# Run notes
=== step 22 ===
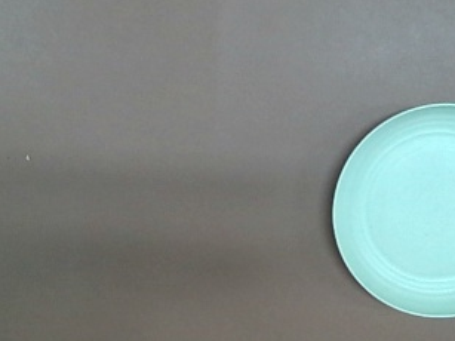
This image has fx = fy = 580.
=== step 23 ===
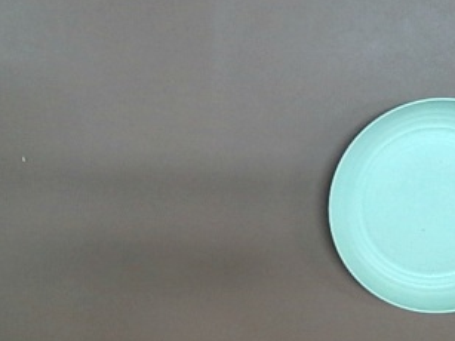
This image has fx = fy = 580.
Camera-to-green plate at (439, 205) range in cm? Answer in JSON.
{"value_cm": 58.7}
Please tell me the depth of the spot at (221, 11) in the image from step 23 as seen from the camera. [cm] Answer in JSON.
{"value_cm": 60.1}
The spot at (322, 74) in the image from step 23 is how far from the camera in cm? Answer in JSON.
{"value_cm": 59.3}
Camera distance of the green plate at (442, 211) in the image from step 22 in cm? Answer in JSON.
{"value_cm": 59.0}
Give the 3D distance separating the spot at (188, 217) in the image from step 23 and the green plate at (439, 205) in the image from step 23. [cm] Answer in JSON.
{"value_cm": 27.0}
